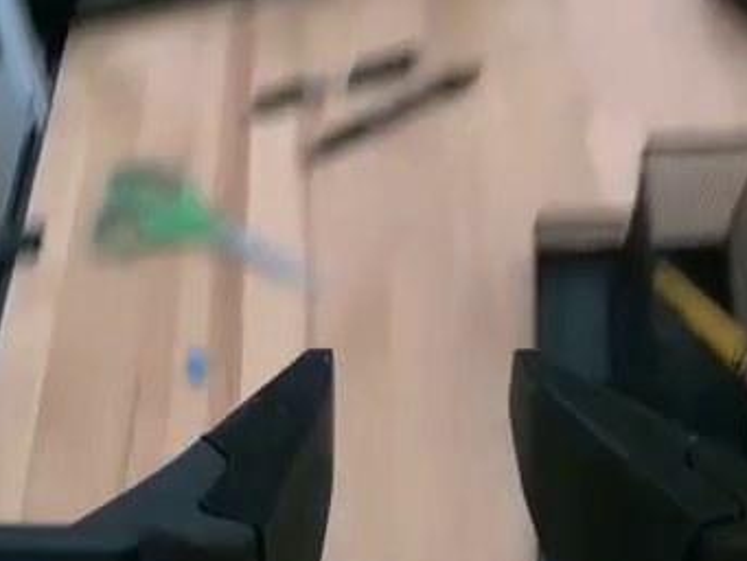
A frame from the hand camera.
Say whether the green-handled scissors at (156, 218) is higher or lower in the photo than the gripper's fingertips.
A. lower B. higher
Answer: B
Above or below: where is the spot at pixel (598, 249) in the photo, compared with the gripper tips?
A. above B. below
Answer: A
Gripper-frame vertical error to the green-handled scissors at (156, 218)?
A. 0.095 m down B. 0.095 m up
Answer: A
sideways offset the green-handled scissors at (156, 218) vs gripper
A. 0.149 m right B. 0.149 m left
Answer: B
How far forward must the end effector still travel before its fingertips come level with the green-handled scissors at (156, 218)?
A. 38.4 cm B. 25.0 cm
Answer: A
